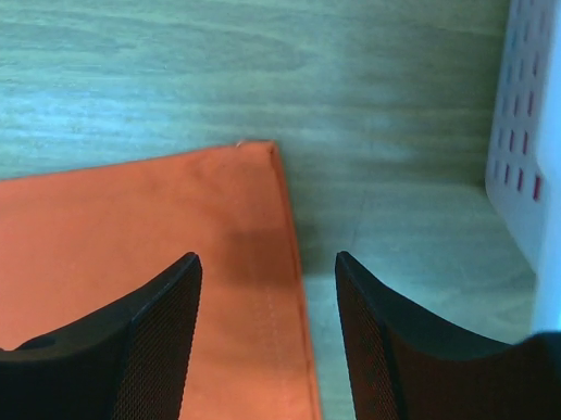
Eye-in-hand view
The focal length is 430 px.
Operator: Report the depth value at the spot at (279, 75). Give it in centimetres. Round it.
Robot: Approx. 16cm
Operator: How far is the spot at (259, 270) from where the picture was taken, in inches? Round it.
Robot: Approx. 7in
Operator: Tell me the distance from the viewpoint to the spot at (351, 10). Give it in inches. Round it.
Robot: Approx. 6in
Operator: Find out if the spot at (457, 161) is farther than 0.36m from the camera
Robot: No
